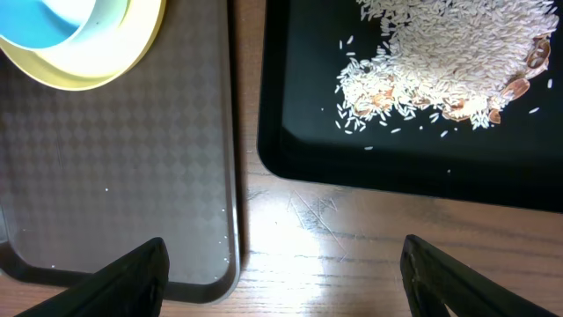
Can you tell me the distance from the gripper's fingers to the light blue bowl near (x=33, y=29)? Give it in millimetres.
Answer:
297 mm.
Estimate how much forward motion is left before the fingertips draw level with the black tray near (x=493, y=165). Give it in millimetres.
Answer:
126 mm.
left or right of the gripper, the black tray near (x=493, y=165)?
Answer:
Right.
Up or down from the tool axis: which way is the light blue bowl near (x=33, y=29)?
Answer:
Up.
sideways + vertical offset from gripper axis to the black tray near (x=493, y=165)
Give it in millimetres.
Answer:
Right by 166 mm / down by 26 mm.
